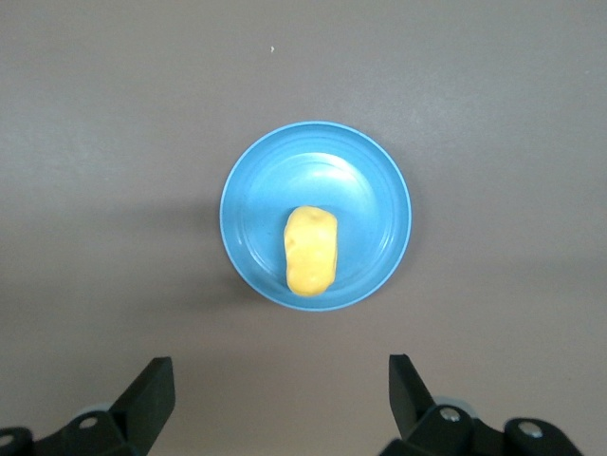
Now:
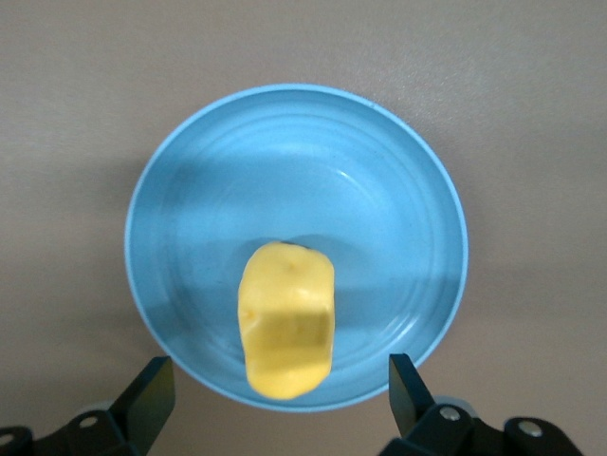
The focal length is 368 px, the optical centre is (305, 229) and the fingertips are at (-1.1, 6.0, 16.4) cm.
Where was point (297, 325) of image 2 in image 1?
[316, 249]
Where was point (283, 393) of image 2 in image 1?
[307, 289]
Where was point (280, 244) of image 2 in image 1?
[307, 206]
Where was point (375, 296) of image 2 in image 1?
[361, 243]
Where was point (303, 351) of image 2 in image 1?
[319, 264]
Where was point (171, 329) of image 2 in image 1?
[242, 260]
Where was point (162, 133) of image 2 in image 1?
[247, 145]
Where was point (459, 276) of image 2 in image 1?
[407, 229]
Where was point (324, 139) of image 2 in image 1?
[333, 150]
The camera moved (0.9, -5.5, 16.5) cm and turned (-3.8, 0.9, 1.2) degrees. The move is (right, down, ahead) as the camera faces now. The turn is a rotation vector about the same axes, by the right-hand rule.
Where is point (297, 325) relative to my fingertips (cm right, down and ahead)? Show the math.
In image 1: (316, 249)
Lens distortion: small
Without the rotation = (316, 249) rotated by (3.8, -0.9, -1.2) degrees = (310, 224)
Shift in y = 224 - 325 = -101 px
Pixels from centre = 224 - 229 = -5 px
Depth = (focal length × move down - pixels from centre × move ahead) / shift = (368 × (-5.5) - (-5) × 16.5) / (-101) = (-2024 - (-82.5)) / (-101) = -1941.5 / (-101) = 19.2 cm
Right of the camera = (x - centre x) × depth / focal length = (297 - 305) × 19.2 / 368 = -0.4 cm
Down from the camera = (y - centre y) × depth / focal length = (325 - 229) × 19.2 / 368 = 5.0 cm
From the fingertips = (right, down, depth) - fingertips = (-0.4, 5.0, 19.2) - (-1.1, 6.0, 16.4) = (0.7, -1.0, 2.8) cm
Would closing now pinch that exact spot? no
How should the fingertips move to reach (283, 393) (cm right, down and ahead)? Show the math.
In image 1: (307, 289)
Lens distortion: small
Without the rotation = (307, 289) rotated by (3.8, -0.9, -1.2) degrees = (302, 264)
Shift in y = 264 - 393 = -129 px
Pixels from centre = 264 - 229 = 35 px
Depth = (focal length × move down - pixels from centre × move ahead) / shift = (368 × (-5.5) - 35 × 16.5) / (-129) = (-2024 - 577.5) / (-129) = -2601.5 / (-129) = 20.2 cm
Right of the camera = (x - centre x) × depth / focal length = (283 - 305) × 20.2 / 368 = -1.2 cm
Down from the camera = (y - centre y) × depth / focal length = (393 - 229) × 20.2 / 368 = 9.0 cm
From the fingertips = (right, down, depth) - fingertips = (-1.2, 9.0, 20.2) - (-1.1, 6.0, 16.4) = (-0.1, 3.0, 3.8) cm
Would closing now pinch that exact spot? no
